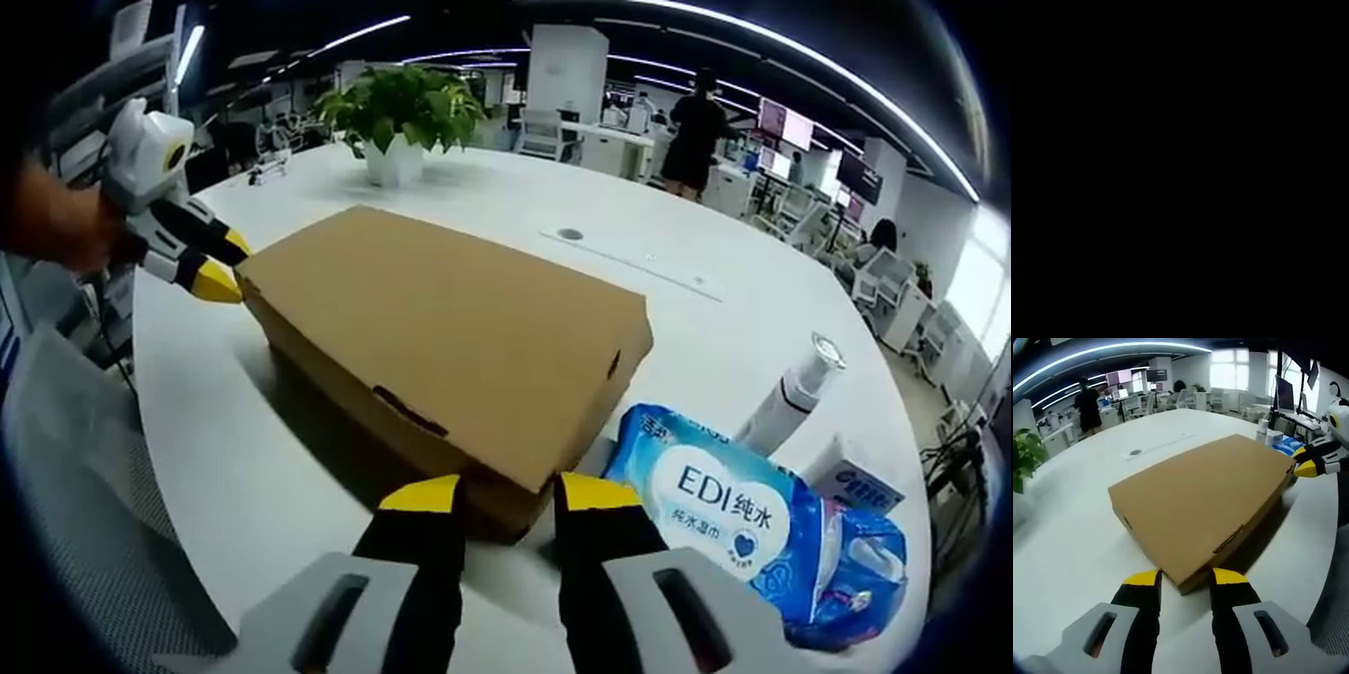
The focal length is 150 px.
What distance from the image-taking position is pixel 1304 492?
279 mm

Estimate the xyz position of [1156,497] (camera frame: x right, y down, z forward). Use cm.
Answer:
(-2.5, -0.9, 15.3)

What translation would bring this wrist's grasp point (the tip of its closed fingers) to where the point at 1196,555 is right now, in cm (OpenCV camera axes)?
(1.0, -1.2, -1.6)

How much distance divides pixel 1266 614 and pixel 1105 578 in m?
0.214

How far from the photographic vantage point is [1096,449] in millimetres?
545

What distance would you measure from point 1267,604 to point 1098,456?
0.615 meters

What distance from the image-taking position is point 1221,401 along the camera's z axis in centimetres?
370.2

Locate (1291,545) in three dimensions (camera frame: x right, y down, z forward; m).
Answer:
(0.190, 0.069, 0.194)

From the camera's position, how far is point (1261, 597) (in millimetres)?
150

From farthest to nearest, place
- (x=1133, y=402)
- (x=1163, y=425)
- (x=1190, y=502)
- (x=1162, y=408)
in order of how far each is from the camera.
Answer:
(x=1133, y=402)
(x=1162, y=408)
(x=1163, y=425)
(x=1190, y=502)

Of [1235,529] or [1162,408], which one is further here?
[1162,408]

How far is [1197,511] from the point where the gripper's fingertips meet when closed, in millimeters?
49

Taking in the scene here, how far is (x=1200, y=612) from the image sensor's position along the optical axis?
14.8cm

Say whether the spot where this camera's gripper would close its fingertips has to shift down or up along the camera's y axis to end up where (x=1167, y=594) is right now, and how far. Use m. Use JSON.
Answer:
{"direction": "down", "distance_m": 0.066}

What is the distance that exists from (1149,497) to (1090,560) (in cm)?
16.5

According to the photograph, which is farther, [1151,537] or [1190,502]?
[1190,502]

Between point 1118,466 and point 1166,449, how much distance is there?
0.163 meters

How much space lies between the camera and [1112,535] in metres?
0.238

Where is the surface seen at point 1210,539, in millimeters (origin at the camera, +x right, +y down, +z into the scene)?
(25, 29, 121)

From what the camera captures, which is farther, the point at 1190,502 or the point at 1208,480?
the point at 1208,480

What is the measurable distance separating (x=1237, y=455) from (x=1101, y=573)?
0.949 ft

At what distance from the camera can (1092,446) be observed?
0.585 meters

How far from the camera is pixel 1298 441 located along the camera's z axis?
378 mm

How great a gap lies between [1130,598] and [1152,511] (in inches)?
3.37

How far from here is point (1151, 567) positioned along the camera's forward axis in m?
0.196

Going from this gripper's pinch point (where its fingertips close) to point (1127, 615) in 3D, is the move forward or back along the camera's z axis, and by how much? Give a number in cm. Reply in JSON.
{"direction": "back", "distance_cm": 7.1}

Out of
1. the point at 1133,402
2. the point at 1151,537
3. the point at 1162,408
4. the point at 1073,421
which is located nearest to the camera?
the point at 1151,537
